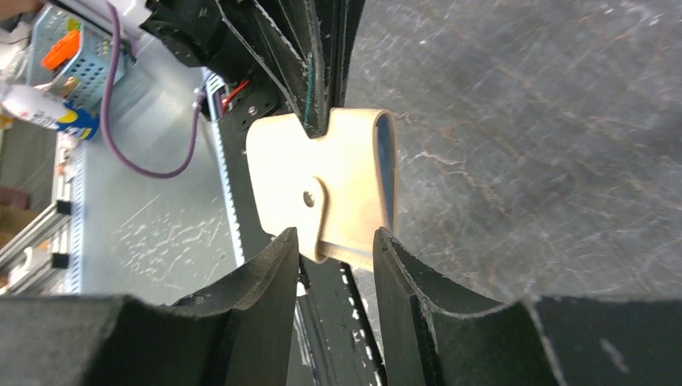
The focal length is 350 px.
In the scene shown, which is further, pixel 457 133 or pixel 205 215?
pixel 205 215

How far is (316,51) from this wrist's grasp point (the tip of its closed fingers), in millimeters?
79

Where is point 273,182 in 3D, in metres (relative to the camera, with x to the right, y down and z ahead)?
(-0.039, -0.007, 0.204)

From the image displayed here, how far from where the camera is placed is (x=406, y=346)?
2.88 inches

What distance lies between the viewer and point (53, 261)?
596mm

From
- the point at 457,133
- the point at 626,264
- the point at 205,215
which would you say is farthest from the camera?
the point at 205,215

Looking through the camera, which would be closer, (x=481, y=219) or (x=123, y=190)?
(x=481, y=219)

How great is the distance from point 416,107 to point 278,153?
0.187 meters

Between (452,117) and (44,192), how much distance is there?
368.4 cm

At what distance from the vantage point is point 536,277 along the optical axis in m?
0.251

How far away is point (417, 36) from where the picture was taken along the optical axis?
1.180 ft

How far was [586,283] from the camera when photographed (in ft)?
0.771

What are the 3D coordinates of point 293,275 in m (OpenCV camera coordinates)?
(-0.016, 0.029, 0.122)

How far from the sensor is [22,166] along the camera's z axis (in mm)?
3346

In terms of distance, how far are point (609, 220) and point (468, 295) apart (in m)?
0.224

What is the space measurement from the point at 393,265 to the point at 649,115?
259mm

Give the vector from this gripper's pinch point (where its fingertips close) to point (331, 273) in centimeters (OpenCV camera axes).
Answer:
(-0.6, 6.1, 18.9)

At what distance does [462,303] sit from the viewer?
71 mm

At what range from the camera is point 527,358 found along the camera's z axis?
33 millimetres

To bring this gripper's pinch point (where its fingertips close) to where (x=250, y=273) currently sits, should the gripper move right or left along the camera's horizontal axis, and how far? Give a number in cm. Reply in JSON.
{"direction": "left", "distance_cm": 2.2}

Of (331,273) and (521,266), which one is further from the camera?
(331,273)

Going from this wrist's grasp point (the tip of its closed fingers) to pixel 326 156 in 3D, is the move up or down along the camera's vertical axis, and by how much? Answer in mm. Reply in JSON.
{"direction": "up", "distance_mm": 36}

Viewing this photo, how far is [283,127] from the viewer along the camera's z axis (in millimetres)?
198

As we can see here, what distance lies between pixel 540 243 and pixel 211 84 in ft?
1.581

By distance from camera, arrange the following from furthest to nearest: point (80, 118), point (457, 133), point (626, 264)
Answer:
point (80, 118) → point (457, 133) → point (626, 264)

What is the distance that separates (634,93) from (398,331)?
281 mm

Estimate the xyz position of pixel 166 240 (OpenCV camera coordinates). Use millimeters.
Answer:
(-241, 65, 481)
